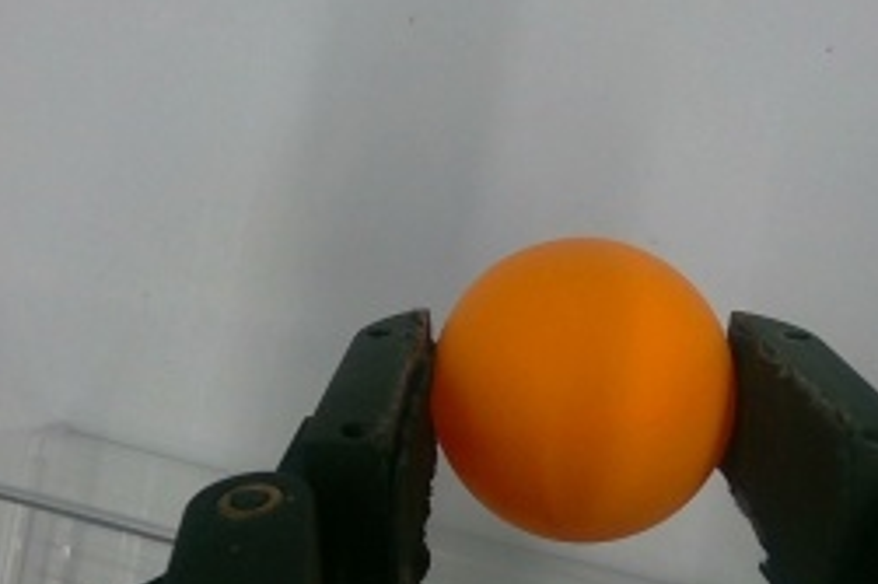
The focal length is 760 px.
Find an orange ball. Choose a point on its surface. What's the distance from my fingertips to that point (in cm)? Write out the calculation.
Where the fingertips would meet: pixel (579, 375), depth ≈ 11.4 cm
Orange ball: pixel (582, 386), depth ≈ 7.9 cm
Forward = object depth - fingertip depth = 7.9 - 11.4 = -3.5 cm
Right of the fingertips ≈ -0.2 cm
Down from the fingertips ≈ -0.1 cm
Straight-line distance = sqrt(forward^2 + right^2 + down^2) = sqrt((-3.5)^2 + (-0.2)^2 + (-0.1)^2) = 3.5 cm
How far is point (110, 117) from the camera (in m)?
0.27
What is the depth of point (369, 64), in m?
0.24
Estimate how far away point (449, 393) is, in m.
0.09
